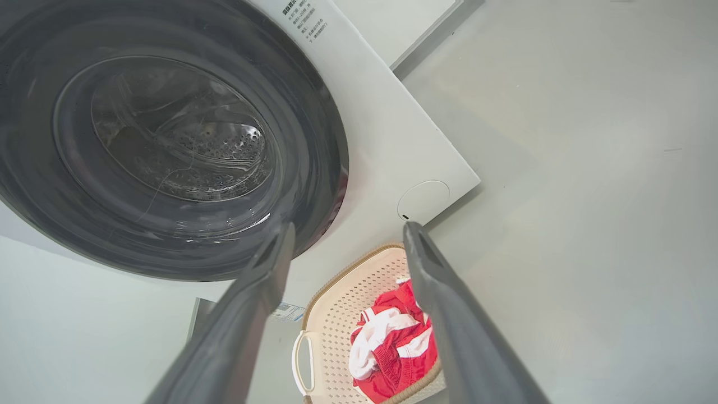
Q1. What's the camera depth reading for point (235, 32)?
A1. About 302 millimeters from the camera.

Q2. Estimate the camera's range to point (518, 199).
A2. Maybe 520 millimeters.

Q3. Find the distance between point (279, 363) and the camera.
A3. It's roughly 859 millimeters from the lens.

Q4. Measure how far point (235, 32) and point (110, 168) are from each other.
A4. Around 308 millimeters, point to point.

